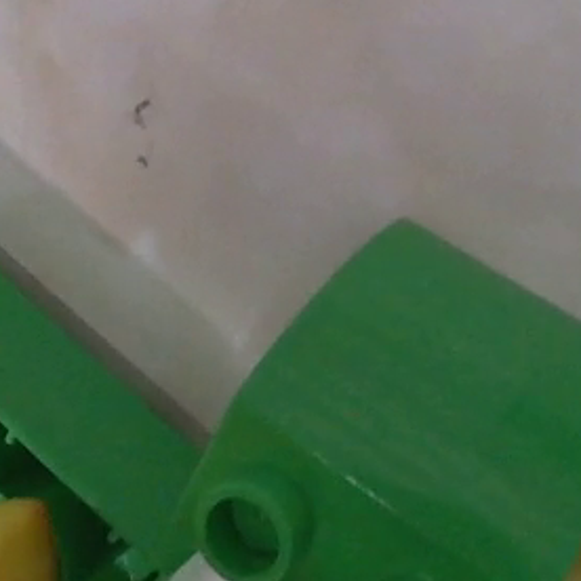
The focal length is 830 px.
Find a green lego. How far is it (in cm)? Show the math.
Pixel: (405, 474)
Edge pixels: (253, 375), (570, 563)
Size in the image = sqrt((570 - 253)**2 + (563 - 375)**2) = 369 px
Physical size ~ 3.0 cm
Depth = focal length * physical size / size in the image = 830 * 3.0 / 369 = 6.7 cm
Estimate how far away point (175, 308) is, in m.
0.109
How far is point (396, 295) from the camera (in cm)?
8.2
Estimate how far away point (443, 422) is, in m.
0.073
